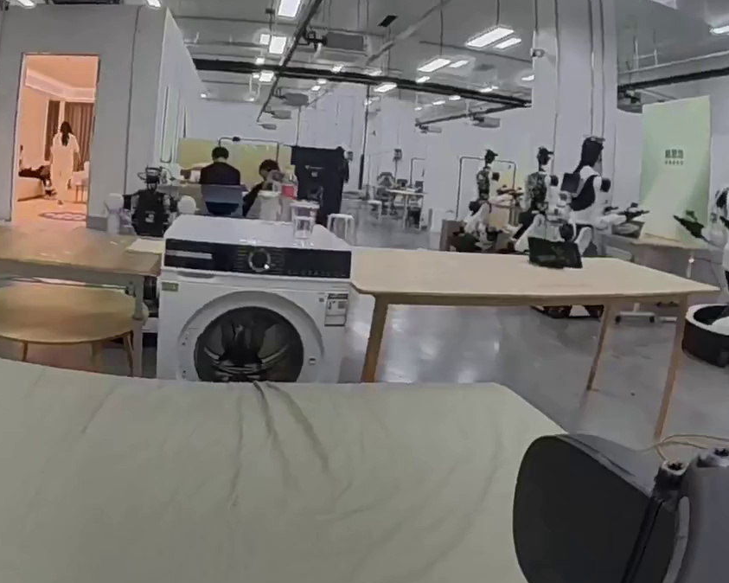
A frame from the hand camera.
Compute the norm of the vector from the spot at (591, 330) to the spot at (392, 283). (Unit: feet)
9.8

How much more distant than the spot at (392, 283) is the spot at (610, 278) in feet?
1.5

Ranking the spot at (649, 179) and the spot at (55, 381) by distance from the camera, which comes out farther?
spot at (649, 179)

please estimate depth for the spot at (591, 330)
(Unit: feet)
13.0

